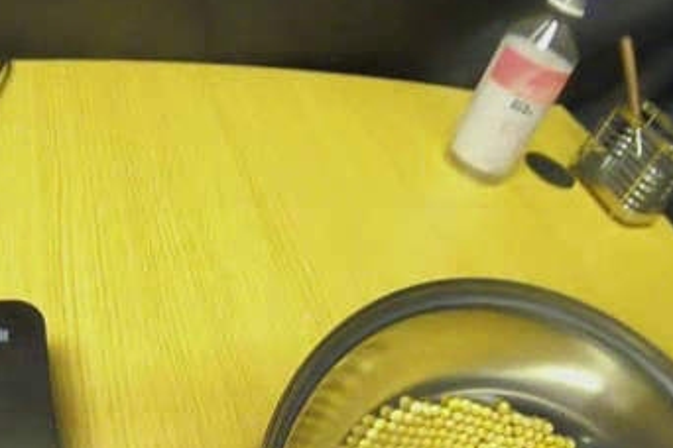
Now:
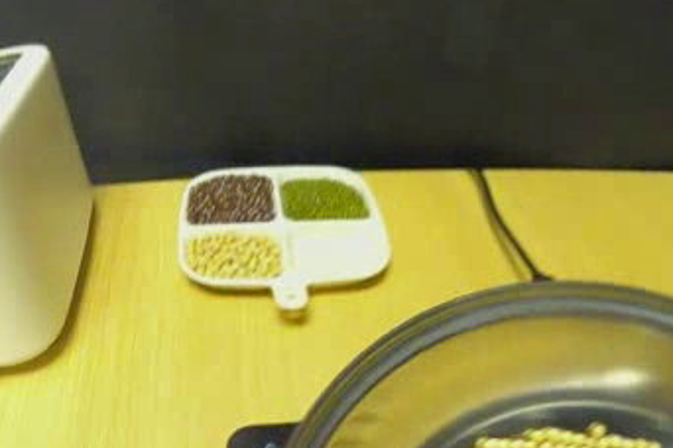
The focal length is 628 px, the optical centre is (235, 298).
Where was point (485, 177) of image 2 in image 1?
[5, 68]
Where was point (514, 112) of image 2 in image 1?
out of view
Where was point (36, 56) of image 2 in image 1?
out of view
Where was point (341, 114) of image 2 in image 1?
out of view
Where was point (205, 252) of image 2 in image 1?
out of view
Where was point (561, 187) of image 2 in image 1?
[95, 78]
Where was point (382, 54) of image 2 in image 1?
out of view
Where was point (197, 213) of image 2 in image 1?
out of view
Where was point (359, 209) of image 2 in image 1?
out of view
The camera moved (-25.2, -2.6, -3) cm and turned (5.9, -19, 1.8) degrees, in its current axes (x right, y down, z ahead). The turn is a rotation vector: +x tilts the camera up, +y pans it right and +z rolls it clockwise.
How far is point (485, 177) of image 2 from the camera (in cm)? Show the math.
In image 1: (5, 68)
Lens distortion: too large to triangulate
Estimated depth: about 53.7 cm
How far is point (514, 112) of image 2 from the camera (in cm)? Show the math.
In image 1: out of view, so can't triangulate
Estimated depth: about 50.3 cm
